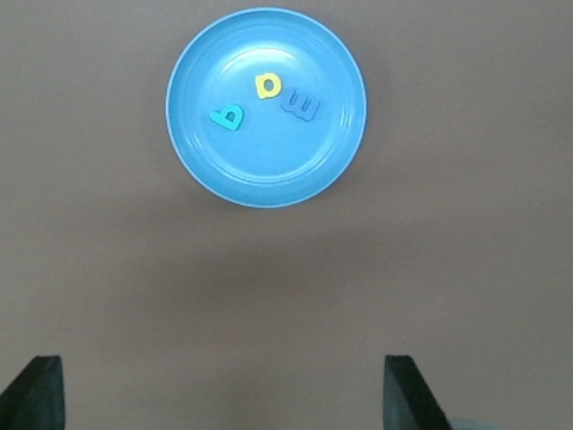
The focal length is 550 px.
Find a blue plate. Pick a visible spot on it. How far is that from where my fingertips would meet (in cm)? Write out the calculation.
Where the fingertips would meet: pixel (225, 367), depth ≈ 16.4 cm
Blue plate: pixel (266, 106), depth ≈ 55.4 cm
Ahead = object depth − fingertip depth = 55.4 − 16.4 = 39.0 cm
Right of the fingertips ≈ 1.7 cm
Down from the fingertips ≈ -11.9 cm
Distance = √(ahead² + right² + down²) = √(39.0² + 1.7² + (-11.9)²) = 40.8 cm
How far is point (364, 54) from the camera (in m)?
0.55
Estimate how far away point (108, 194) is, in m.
0.58
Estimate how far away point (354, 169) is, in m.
0.57
